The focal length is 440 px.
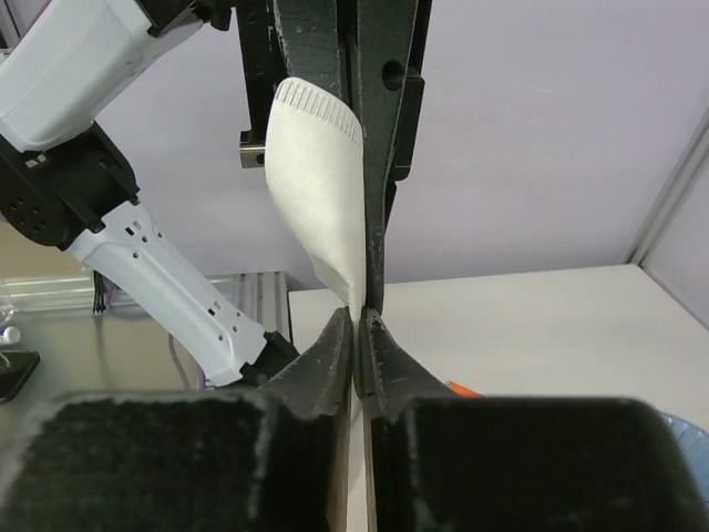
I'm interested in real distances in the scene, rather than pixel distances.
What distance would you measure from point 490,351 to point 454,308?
10.1 cm

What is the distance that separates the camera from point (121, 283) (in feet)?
1.299

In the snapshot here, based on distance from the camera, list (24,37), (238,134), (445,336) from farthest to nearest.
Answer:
(445,336) > (238,134) > (24,37)

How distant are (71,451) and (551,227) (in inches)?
34.89

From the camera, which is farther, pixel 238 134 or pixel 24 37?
pixel 238 134

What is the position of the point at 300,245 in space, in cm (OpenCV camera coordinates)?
(-10.2, -4.0, 75.5)

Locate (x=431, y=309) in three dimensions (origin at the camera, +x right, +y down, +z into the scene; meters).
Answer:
(0.121, 0.069, 0.731)

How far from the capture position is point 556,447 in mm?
31

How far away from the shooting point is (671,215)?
0.818m

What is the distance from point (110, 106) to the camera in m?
0.569

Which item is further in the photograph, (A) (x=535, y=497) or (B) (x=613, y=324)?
(B) (x=613, y=324)

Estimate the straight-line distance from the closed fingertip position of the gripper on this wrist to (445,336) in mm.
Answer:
560

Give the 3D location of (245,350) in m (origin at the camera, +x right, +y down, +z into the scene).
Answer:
(-0.114, 0.082, 0.435)

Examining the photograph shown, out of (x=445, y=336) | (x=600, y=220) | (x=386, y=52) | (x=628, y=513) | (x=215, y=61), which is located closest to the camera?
(x=628, y=513)

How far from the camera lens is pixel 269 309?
0.715 metres

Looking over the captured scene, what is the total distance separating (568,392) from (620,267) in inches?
14.88

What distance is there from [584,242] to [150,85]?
2.636 ft

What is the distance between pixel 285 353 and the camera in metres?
0.467

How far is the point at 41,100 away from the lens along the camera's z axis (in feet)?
0.979

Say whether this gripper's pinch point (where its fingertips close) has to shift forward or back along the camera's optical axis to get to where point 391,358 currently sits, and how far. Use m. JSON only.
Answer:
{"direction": "back", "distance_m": 0.053}

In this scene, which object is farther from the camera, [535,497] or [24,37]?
[24,37]

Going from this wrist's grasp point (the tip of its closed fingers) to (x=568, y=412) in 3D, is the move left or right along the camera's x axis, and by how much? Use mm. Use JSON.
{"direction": "right", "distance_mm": 17}

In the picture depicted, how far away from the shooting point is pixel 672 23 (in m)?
0.622

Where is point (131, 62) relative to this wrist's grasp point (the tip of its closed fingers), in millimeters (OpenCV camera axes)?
(-144, -148, 123)

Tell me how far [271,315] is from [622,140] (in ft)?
2.158

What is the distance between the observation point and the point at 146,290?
0.397 m

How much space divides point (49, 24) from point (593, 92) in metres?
0.698
